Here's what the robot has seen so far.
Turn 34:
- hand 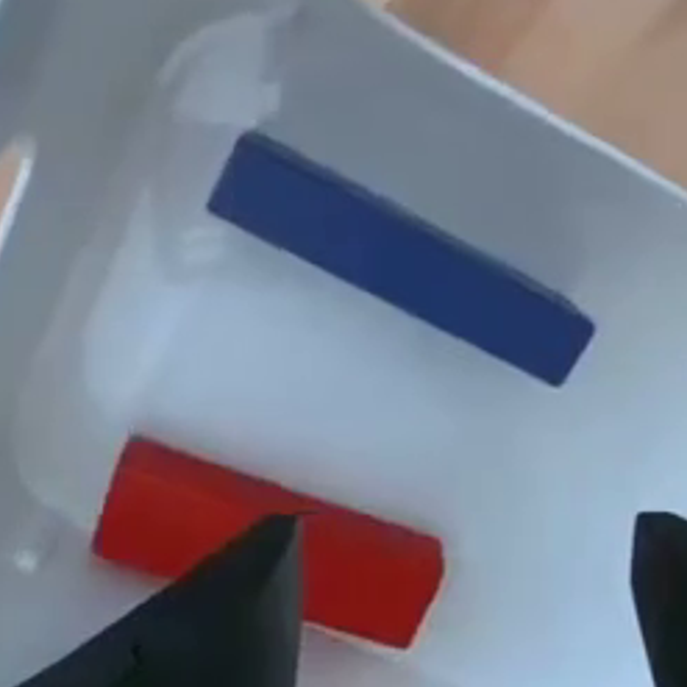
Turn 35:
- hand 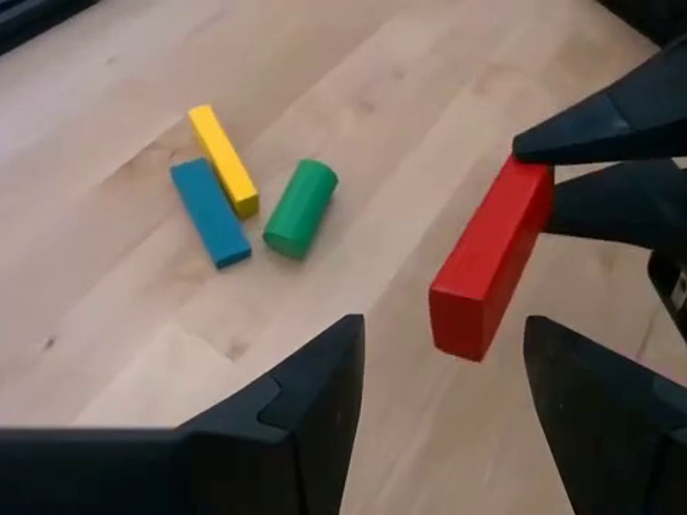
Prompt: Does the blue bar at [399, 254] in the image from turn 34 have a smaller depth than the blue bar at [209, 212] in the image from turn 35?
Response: yes

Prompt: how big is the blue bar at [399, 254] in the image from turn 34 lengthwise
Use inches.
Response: approx. 3.3 in

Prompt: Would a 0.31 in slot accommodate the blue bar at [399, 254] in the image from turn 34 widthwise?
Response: no

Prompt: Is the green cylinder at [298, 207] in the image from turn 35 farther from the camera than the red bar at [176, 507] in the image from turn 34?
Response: yes

